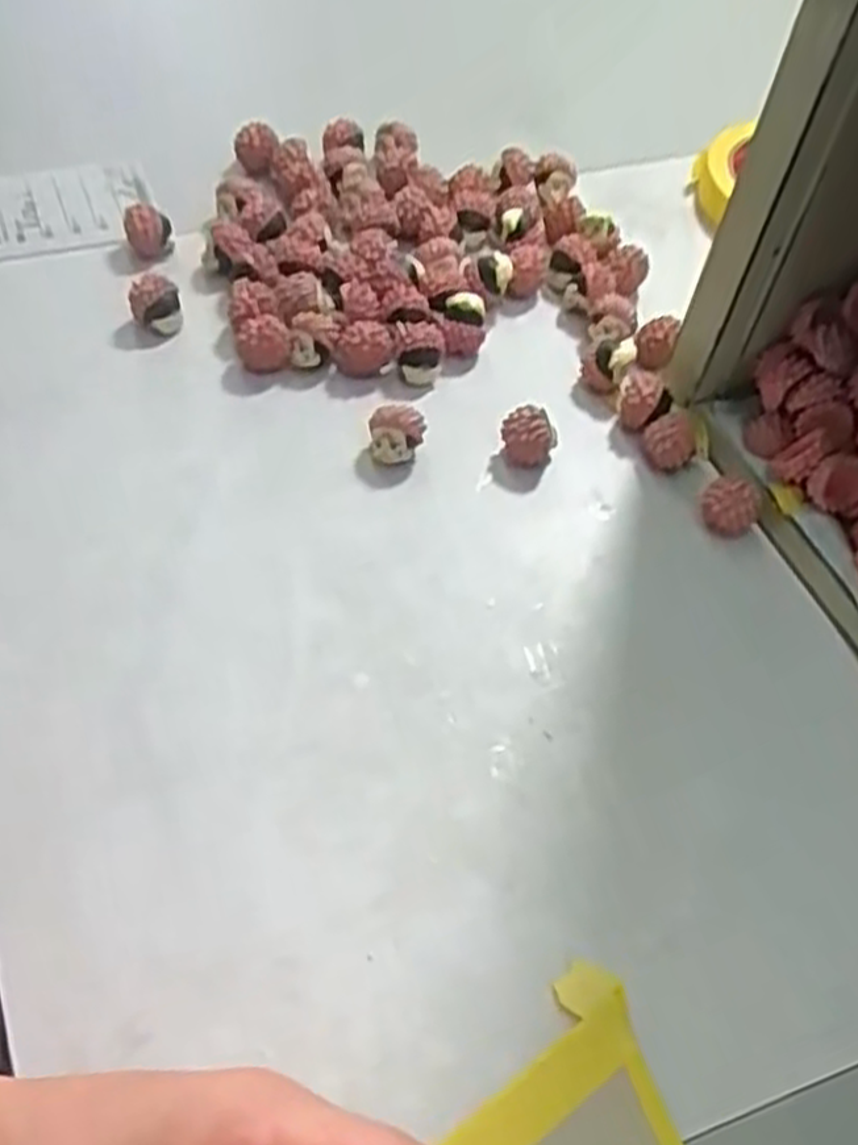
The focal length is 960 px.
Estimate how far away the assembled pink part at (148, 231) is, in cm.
41.2
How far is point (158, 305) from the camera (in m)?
0.379
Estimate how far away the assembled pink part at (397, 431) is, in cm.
35.1
